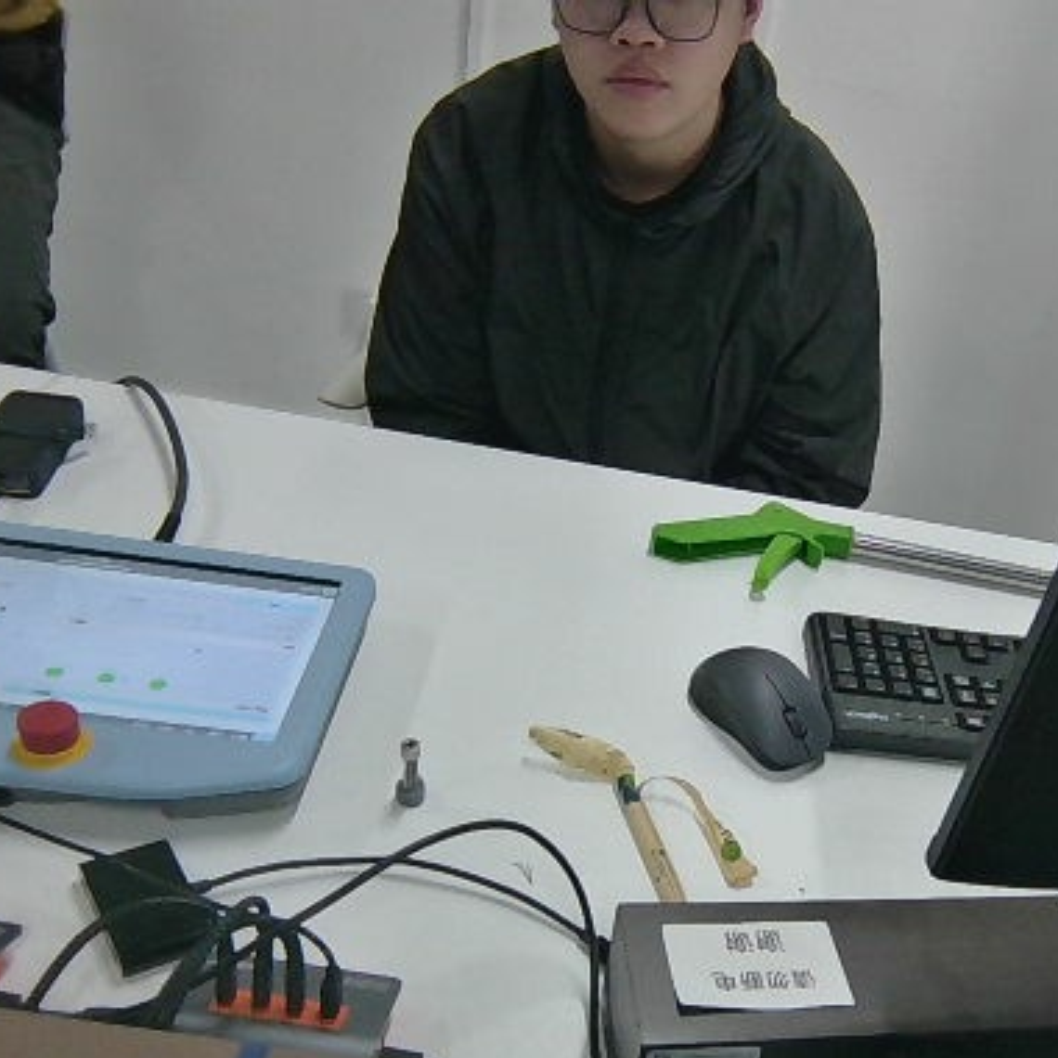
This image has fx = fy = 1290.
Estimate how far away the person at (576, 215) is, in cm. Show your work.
Physical span ≈ 40.9 cm
Edge pixels: (404, 187), (874, 265)
Span in the image = sqrt((874 - 404)^2 + (265 - 187)^2) = 476 px
Distance from the camera = focal length * physical span / span in the image = 1290 * 40.9 / 476 = 110.8 cm
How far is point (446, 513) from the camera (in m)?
0.974
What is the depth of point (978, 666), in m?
0.899
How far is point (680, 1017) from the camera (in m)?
0.542
